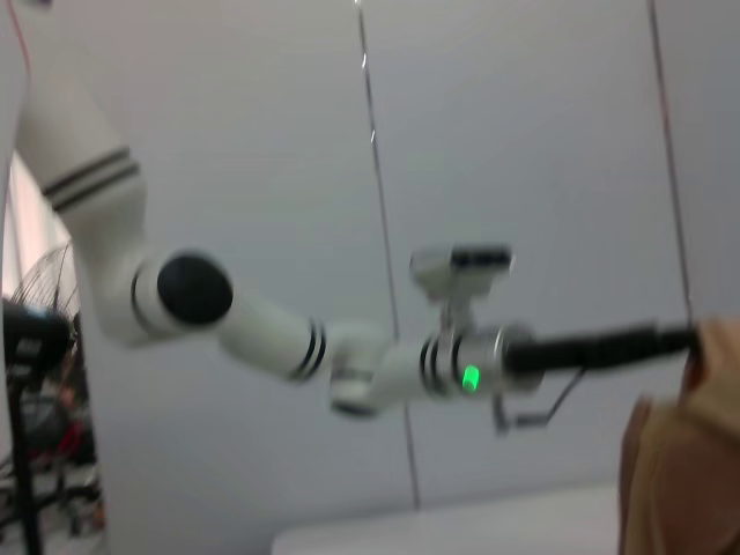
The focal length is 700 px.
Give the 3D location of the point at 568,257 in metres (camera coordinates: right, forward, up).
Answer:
(0.255, 0.941, 0.029)

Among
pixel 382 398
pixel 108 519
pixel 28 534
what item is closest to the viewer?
pixel 382 398

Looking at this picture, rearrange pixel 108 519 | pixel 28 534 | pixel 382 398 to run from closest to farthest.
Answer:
pixel 382 398 < pixel 108 519 < pixel 28 534

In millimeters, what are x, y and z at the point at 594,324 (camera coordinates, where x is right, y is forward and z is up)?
(291, 943, -61)

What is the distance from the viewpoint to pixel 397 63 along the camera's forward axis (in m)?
0.92

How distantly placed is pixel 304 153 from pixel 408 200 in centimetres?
14.8

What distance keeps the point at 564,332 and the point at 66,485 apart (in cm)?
332.8

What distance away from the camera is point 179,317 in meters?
0.50

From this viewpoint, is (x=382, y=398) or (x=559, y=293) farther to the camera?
(x=559, y=293)

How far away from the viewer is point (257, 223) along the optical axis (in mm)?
892

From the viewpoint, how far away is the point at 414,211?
3.008 feet

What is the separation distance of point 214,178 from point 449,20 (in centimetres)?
37.3

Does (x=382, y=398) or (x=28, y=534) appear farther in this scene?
(x=28, y=534)

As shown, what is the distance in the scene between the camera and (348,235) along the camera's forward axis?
2.969 ft

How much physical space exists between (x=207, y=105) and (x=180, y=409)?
384mm

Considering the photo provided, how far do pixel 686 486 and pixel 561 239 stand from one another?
616 millimetres

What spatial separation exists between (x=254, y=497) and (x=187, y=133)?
0.47 m

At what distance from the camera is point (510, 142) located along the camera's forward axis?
3.070 ft

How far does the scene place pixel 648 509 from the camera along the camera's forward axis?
36.1 cm

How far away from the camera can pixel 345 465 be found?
0.90 m

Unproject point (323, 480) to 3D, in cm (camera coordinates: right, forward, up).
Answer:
(-7.0, 89.6, -25.7)

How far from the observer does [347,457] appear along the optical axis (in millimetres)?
900

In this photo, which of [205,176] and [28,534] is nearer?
[205,176]
